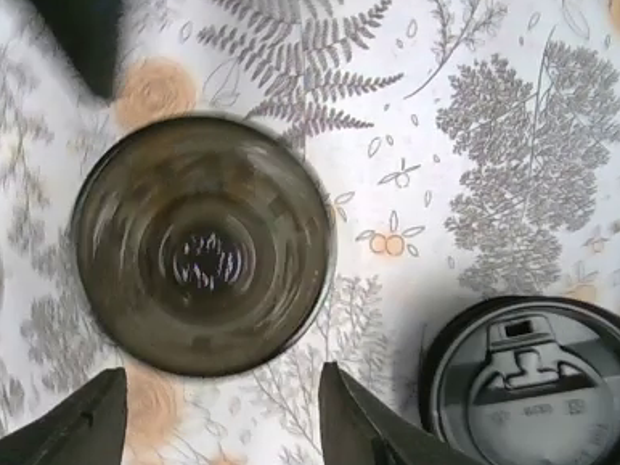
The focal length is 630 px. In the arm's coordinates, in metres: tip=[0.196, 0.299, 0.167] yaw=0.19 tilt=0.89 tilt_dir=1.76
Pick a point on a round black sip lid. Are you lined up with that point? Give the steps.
Round black sip lid: at (543, 386)
Spot straight below the gripper: (223, 363)
Gap right in the picture ≈ 0.137 m
Gap up in the picture ≈ -0.014 m
Picture right, in the arm's axes = (cos(yaw), sin(yaw)) = (cos(0.19), sin(0.19)) = (0.982, 0.189)
Picture up, in the arm's axes = (-sin(yaw), cos(yaw)) = (-0.189, 0.982)
Move = gap right · picture right + gap up · picture up = 0.137 · (0.982, 0.189) + (-0.014) · (-0.189, 0.982) = (0.137, 0.012) m
New position = tip + move = (0.196, 0.299) + (0.137, 0.012) = (0.333, 0.311) m
Distance to move = √(0.137² + 0.012²) = 0.138 m
Lined up (within 0.02 m)? 0.138 ≥ 0.02, so no
